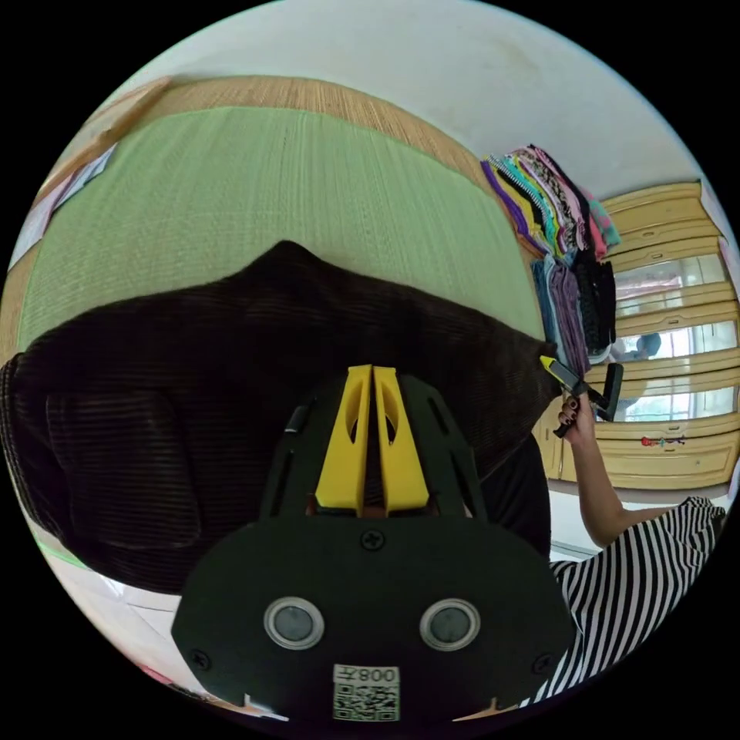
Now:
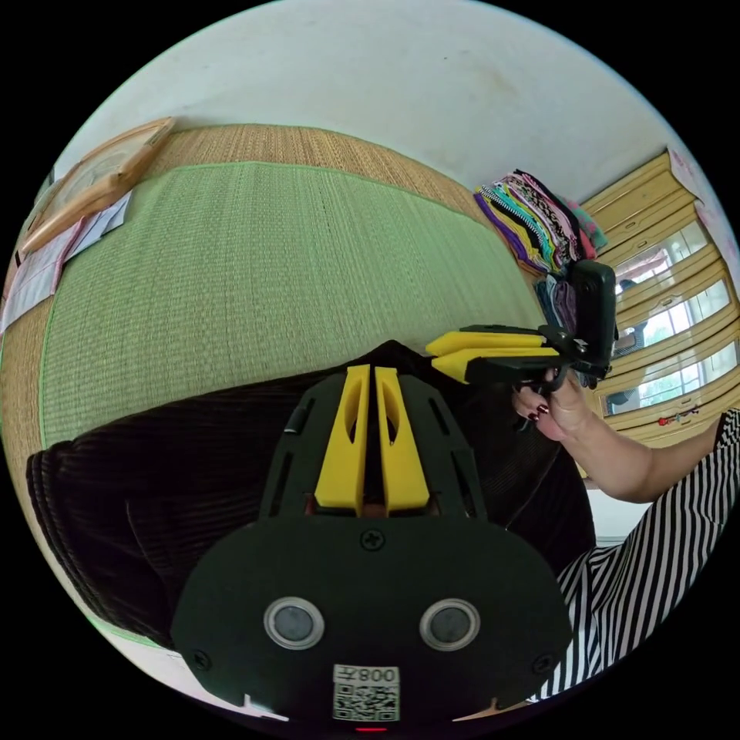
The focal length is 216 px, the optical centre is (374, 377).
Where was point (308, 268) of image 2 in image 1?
[246, 219]
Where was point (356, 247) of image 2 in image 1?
[302, 198]
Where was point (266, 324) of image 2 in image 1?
[199, 270]
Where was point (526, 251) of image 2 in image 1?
[527, 226]
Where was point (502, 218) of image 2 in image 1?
[506, 188]
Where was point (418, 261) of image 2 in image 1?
[373, 213]
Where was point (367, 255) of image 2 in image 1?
[312, 205]
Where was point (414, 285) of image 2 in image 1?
[359, 236]
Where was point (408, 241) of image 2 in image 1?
[369, 193]
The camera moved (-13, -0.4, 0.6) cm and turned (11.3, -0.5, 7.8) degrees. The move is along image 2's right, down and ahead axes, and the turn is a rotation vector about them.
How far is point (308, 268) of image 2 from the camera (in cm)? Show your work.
Same point in image 1: (246, 219)
Lens distortion: too large to triangulate
Depth by eye: about 28.8 cm
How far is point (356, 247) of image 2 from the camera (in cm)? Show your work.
Same point in image 1: (302, 198)
Lens distortion: too large to triangulate
Depth by eye: about 34.2 cm
